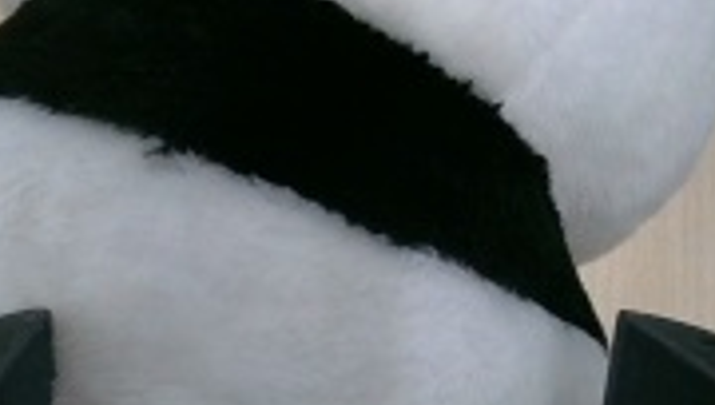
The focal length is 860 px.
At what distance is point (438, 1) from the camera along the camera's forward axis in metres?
0.105

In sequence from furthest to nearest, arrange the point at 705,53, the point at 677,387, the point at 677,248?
the point at 677,248 → the point at 705,53 → the point at 677,387

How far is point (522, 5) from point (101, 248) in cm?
5.8

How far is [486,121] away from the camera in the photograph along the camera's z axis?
0.349ft

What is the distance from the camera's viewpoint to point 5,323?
8.0 cm

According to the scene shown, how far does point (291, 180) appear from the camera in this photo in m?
0.091

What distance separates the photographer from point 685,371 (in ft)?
0.264

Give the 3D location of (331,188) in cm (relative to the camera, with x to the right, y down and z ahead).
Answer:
(-0.3, -0.1, 9.2)

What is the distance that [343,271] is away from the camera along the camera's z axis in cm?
8.8

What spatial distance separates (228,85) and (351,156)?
0.016m

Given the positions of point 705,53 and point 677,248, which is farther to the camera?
point 677,248

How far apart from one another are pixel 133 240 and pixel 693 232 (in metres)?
0.176

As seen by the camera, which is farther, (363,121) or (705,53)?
(705,53)

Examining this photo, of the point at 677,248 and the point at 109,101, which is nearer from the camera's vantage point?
the point at 109,101

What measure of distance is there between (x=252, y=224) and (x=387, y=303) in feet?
0.053

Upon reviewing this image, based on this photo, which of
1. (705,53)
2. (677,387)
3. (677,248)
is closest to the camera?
(677,387)

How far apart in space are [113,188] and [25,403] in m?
0.025

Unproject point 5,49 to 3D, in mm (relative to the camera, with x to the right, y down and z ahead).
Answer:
(-42, -18, 100)

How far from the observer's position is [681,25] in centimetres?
12.6

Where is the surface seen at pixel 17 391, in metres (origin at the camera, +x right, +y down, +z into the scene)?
(-0.031, 0.017, 0.073)

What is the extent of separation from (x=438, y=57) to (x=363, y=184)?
0.021 m

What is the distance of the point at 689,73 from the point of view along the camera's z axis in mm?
130

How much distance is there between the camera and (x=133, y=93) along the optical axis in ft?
0.308
